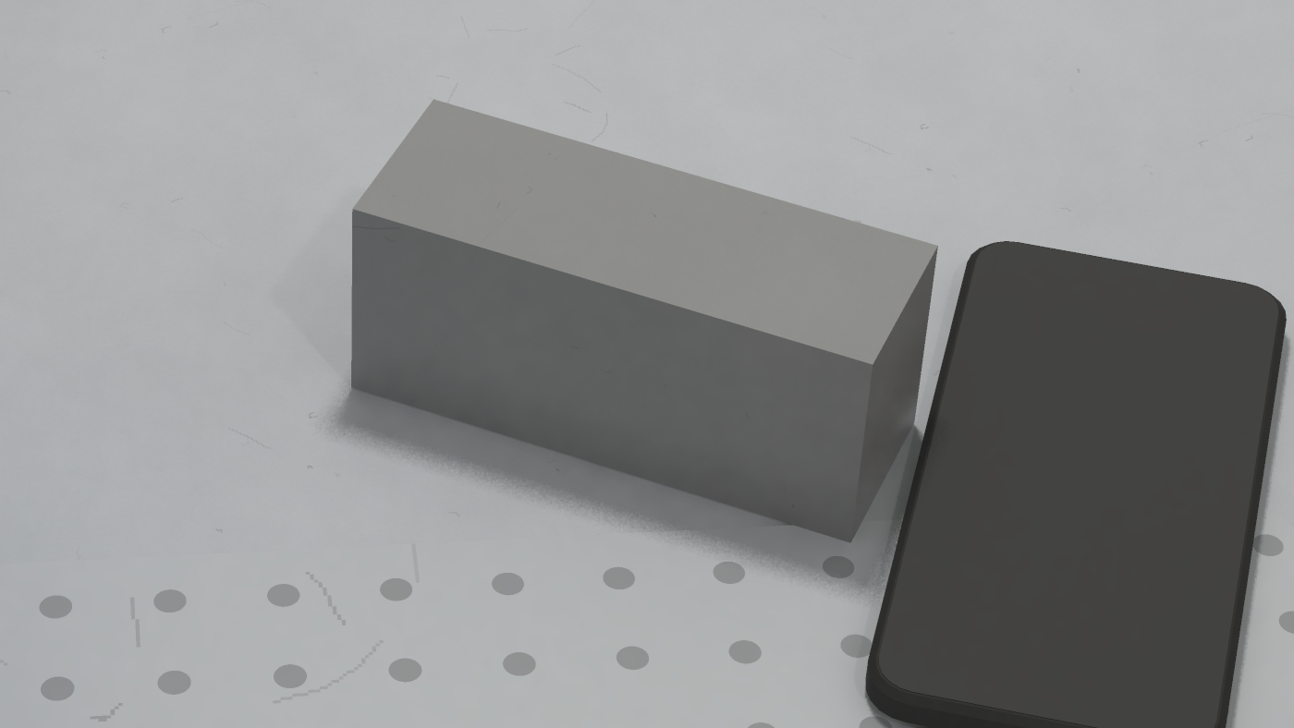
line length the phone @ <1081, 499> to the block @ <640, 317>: 9.9 centimetres.
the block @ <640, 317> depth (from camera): 78.9 centimetres.
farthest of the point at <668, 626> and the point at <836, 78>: The point at <836, 78>.
